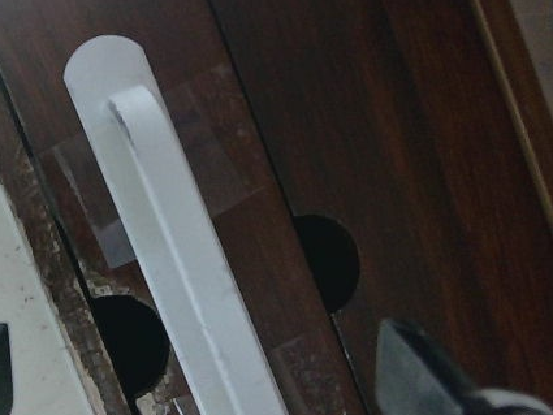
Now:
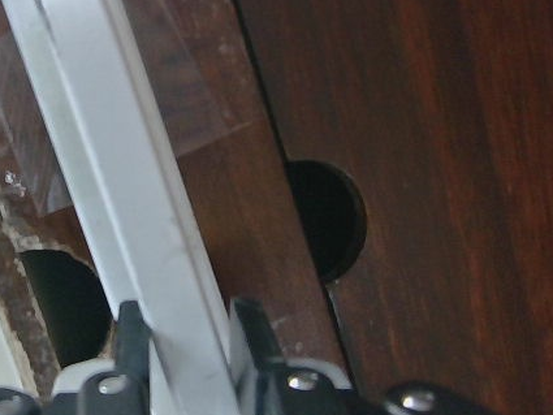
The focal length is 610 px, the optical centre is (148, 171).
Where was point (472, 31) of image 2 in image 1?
[429, 107]
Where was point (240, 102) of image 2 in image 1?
[254, 172]
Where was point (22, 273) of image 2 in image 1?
[91, 321]
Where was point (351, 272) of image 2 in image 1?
[351, 302]
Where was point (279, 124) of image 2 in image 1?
[285, 188]
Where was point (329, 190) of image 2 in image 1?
[329, 238]
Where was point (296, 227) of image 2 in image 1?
[304, 268]
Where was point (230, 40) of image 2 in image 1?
[244, 125]
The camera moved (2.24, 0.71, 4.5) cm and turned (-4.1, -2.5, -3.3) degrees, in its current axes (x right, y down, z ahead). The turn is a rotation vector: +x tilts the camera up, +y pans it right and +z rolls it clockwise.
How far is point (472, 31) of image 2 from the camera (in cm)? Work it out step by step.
In image 1: (429, 107)
Lens distortion: small
With the camera's turn undone = (429, 107) rotated by (4.1, 2.5, 3.3) degrees = (469, 78)
Disparity in y = 78 - 31 = 47 px
Pixels from centre = 78 - 171 = -93 px
Depth = (focal length × move down - pixels from centre × move ahead) / disparity = (610 × 0.71 - (-93) × 4.5) / 47 = (433.1 - (-418.5)) / 47 = 851.6 / 47 = 18.1 cm
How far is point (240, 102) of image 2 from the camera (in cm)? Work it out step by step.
In image 1: (254, 172)
Lens distortion: small
With the camera's turn undone = (254, 172) rotated by (4.1, 2.5, 3.3) degrees = (283, 135)
Disparity in x = 283 - 240 = 43 px
Pixels from centre = 283 - 148 = 135 px
Depth = (focal length × move right - pixels from centre × move ahead) / disparity = (610 × 2.24 - 135 × 4.5) / 43 = (1366.4 - 607.5) / 43 = 758.9 / 43 = 17.6 cm
